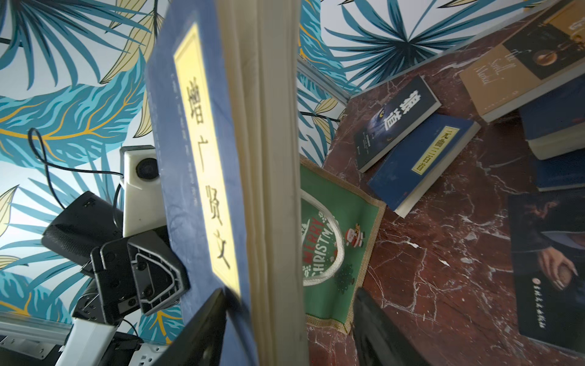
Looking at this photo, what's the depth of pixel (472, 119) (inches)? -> 13.9in
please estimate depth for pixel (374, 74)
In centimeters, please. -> 65.9cm
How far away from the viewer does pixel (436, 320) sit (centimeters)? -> 28.3cm
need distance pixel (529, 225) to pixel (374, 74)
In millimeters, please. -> 562mm
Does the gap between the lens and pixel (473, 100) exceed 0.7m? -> nope
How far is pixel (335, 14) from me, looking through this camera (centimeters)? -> 53.9cm
